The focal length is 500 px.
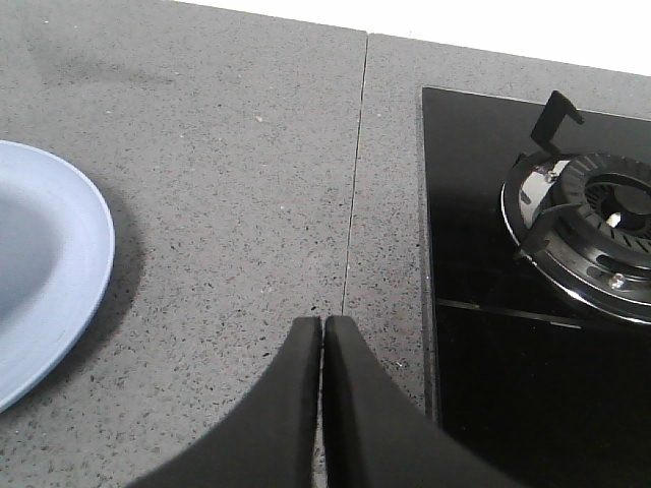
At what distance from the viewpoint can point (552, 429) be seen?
0.292m

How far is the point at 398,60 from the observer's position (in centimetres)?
55.1

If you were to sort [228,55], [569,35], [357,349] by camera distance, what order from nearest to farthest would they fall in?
[357,349] < [228,55] < [569,35]

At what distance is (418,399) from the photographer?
11.78 inches

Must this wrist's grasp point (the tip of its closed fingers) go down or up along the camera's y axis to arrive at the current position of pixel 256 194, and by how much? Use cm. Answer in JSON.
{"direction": "up", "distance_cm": 5.5}

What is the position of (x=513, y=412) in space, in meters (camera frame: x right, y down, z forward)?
(0.110, 0.109, 0.296)

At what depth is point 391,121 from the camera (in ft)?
1.565

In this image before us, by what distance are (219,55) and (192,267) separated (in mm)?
269

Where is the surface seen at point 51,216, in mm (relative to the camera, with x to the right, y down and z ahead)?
(-184, -7, 342)

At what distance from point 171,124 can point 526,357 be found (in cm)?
33.2

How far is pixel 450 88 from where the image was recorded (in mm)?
519

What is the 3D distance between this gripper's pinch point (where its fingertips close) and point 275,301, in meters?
0.215

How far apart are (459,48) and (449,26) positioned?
2.7cm

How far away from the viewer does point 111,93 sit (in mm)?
456

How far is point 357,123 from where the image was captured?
1.542 ft

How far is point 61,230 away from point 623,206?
395 millimetres

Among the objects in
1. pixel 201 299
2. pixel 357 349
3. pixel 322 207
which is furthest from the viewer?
pixel 322 207

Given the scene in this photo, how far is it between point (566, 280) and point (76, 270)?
12.89 inches

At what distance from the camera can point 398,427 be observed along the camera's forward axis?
73 millimetres

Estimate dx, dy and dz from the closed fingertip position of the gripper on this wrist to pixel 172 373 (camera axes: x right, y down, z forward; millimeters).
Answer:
(-88, 55, 172)

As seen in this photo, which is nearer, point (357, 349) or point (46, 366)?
point (357, 349)

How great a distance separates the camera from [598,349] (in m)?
0.331

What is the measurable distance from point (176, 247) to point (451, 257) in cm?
19.6

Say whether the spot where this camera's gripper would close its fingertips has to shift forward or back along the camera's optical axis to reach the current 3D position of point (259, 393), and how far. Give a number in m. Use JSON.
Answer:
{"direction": "back", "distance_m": 0.039}

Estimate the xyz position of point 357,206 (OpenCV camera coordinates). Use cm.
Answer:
(2.5, -1.5, 39.8)

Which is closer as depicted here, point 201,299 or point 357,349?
point 357,349

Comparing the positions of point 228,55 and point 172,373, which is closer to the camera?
point 172,373
